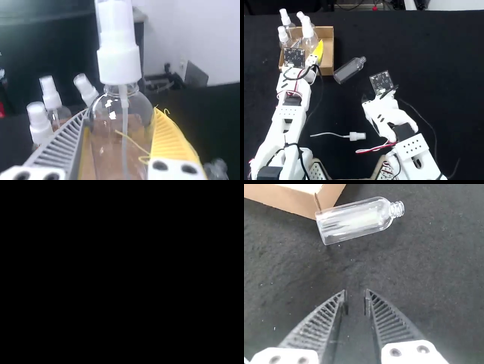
[request] What depth does the camera see the uncapped bottle @ (356, 219) at? Report lengths in mm. Just the number.
[reply] 207
[request] The uncapped bottle @ (356, 219) and point (381, 253): distance? Report lengths in mm. Just the number.
[reply] 54
[request] What is the depth value of point (409, 334)? Report lengths in mm. Just the number.
[reply] 93
[request] Pick the nearer of point (478, 205) and point (253, 315).
[reply] point (253, 315)
[request] Where along the depth axis is point (272, 197), counting from the camera? Report lengths in mm. Just the number.
[reply] 234
